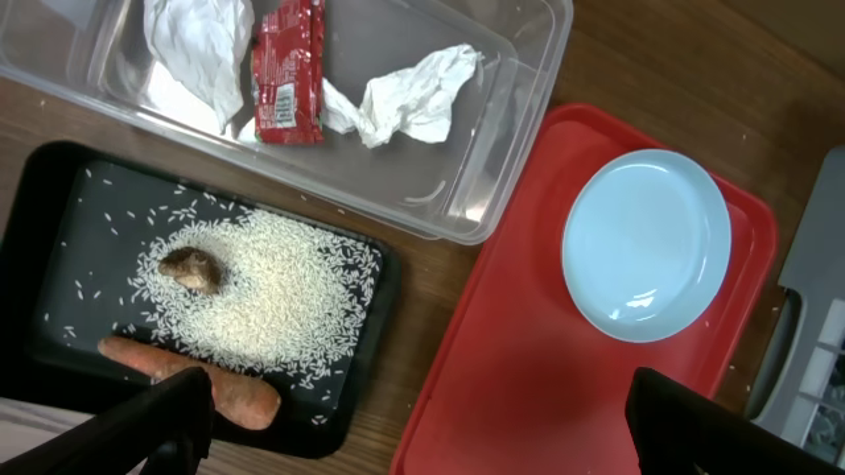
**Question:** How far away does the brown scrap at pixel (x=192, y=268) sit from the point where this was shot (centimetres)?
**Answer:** Close to 31.9 centimetres.

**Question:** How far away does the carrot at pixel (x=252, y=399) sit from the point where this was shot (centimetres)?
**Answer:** Close to 33.3 centimetres.

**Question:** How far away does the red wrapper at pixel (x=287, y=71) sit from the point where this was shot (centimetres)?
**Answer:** Close to 32.6 centimetres.

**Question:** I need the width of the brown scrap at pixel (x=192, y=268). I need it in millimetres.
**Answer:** It's about 31 millimetres across.

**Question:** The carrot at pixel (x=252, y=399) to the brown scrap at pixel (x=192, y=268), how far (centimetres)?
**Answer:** That's roughly 11.2 centimetres.

